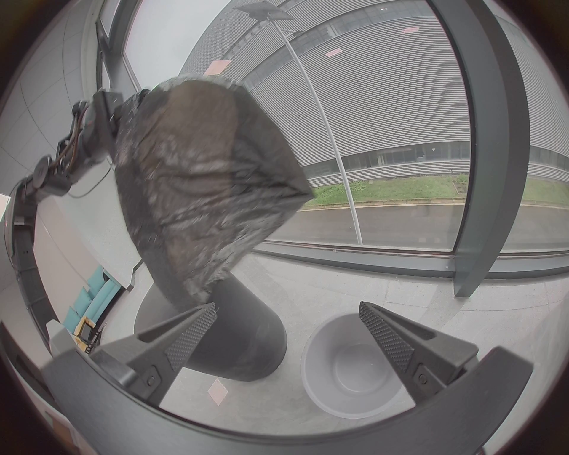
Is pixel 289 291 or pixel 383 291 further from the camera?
pixel 289 291

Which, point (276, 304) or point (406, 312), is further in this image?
point (276, 304)

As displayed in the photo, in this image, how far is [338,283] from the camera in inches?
24.40

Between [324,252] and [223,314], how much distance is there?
1.775 feet

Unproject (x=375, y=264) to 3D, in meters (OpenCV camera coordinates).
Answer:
(0.364, 0.142, 0.555)

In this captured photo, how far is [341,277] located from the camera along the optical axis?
0.633 meters

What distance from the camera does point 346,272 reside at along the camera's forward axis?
2.108 feet

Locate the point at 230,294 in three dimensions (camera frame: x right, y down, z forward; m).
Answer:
(-0.136, 0.166, 0.357)

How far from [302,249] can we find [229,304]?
53.7 cm

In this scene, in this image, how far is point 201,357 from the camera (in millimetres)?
266

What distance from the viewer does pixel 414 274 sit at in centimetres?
46.4

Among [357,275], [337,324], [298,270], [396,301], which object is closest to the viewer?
[337,324]

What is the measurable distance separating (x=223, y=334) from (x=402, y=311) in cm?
56.2

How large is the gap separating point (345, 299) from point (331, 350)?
0.742 ft

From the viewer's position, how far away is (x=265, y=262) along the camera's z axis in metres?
0.944

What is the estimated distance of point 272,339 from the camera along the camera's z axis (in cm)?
42.5

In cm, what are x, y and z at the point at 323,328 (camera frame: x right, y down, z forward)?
(9.0, 23.0, 31.2)

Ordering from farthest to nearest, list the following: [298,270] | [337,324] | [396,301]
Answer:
[298,270]
[396,301]
[337,324]

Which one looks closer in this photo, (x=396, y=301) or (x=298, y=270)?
(x=396, y=301)

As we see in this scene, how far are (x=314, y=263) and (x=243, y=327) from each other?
49.7 cm

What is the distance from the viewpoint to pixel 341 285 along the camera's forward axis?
608mm

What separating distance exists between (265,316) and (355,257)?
1.440 ft

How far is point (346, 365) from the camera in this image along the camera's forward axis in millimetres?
367
